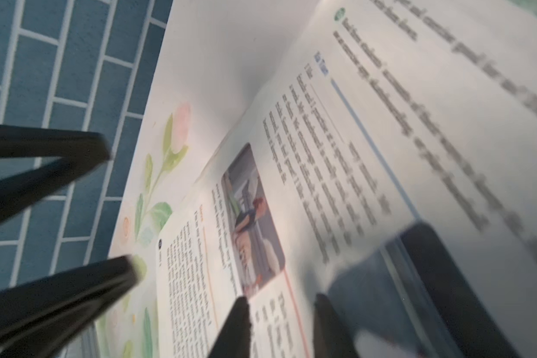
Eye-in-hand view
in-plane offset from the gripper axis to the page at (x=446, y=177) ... right 5 cm, up 4 cm
